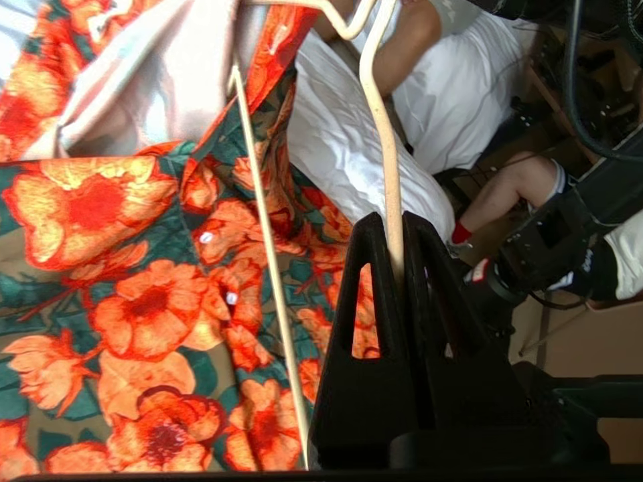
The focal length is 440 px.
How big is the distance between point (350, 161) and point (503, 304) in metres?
0.33

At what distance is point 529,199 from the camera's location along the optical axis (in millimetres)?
1459

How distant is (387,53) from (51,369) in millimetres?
1206

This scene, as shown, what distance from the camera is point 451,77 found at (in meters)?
1.25

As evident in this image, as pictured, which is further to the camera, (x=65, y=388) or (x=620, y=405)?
(x=65, y=388)

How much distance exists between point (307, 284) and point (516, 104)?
3.755 feet

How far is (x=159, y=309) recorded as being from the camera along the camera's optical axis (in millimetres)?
432

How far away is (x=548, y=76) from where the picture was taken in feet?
3.42

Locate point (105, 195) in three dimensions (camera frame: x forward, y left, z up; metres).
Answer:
(0.292, 0.140, 0.029)

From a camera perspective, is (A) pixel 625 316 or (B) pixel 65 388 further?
(A) pixel 625 316

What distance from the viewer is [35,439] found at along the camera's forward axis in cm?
34.3

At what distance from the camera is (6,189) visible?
0.919ft

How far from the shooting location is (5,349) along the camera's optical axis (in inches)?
14.00

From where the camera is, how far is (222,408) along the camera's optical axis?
0.42 meters

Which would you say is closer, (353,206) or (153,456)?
(153,456)

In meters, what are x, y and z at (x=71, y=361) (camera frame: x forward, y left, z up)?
(0.376, 0.209, -0.102)

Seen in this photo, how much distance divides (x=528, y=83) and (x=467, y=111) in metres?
0.27

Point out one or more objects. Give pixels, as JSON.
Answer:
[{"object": "wire", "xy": [386, 133]}]
